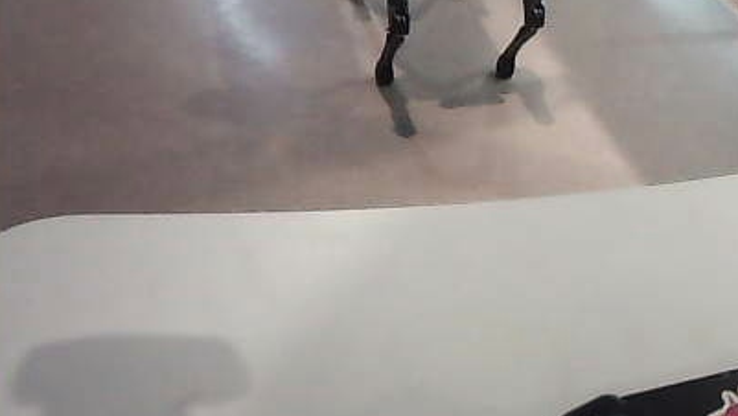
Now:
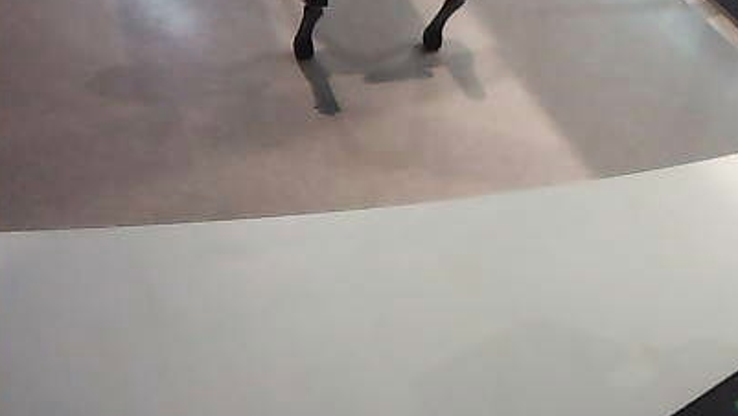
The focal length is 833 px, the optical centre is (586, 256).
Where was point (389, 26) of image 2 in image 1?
[464, 55]
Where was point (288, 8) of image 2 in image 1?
[371, 37]
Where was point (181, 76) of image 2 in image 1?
[270, 99]
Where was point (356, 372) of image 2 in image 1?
[435, 346]
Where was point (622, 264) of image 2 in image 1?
[683, 261]
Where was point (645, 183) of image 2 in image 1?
[706, 189]
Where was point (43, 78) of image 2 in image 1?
[144, 98]
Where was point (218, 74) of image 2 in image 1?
[304, 97]
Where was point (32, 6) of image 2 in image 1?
[136, 32]
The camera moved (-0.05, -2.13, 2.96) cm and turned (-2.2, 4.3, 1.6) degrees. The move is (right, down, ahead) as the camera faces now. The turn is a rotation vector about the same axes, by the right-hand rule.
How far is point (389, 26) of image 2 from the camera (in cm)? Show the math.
Match in image 1: (464, 55)
Lens distortion: small
Without the rotation = (464, 55) rotated by (2.2, -4.3, -1.6) degrees = (392, 22)
Disparity in y = 22 - 26 = -4 px, too small to triangulate
Depth by eye: about 200.0 cm
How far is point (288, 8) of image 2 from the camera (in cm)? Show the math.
Match in image 1: (371, 37)
Lens distortion: small
Without the rotation = (371, 37) rotated by (2.2, -4.3, -1.6) degrees = (293, 4)
Disparity in x = 293 - 288 = 5 px, too small to triangulate
Depth by eye: about 199.3 cm
